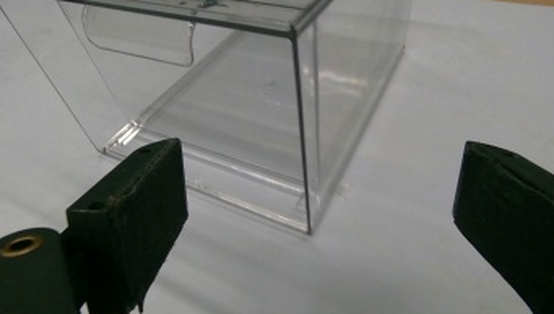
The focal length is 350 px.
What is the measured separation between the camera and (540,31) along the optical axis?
28.2 cm

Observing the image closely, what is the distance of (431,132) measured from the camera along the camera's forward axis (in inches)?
8.68

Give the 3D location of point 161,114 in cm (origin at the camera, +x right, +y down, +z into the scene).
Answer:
(-7.4, -2.7, 23.0)

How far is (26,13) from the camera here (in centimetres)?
16.8

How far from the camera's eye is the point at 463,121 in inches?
8.81

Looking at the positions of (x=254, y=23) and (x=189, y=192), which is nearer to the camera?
(x=254, y=23)

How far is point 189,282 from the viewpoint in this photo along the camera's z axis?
17.3 centimetres

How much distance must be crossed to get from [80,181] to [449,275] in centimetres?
21.6

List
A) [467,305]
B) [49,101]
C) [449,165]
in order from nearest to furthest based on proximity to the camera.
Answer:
[467,305] < [449,165] < [49,101]

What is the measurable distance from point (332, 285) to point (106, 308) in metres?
0.115

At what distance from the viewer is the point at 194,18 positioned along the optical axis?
0.372 feet

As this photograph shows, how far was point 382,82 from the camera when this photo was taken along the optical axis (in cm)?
24.0

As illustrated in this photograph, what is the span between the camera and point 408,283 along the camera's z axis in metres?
0.160

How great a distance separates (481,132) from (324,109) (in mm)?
133

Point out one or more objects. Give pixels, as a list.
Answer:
- container (223, 82)

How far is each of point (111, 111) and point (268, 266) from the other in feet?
0.455

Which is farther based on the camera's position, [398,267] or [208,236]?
[208,236]

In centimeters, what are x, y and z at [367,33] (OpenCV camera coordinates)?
(4.5, -6.0, 16.9)
